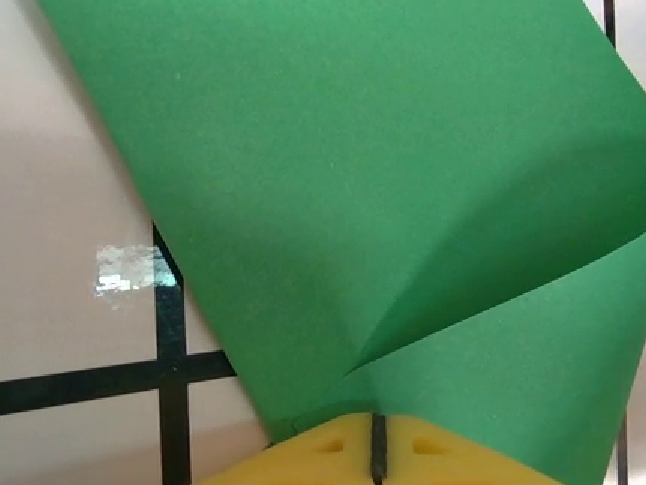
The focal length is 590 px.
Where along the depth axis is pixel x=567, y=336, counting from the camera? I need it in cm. 11.5cm
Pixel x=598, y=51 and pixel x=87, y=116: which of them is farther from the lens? pixel x=598, y=51
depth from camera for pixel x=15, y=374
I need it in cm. 7.3cm
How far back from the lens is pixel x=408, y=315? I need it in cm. 9.9cm
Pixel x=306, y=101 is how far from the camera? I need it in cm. 9.0cm
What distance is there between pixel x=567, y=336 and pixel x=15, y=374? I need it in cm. 9.5cm
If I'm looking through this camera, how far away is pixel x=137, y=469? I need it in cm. 8.0cm
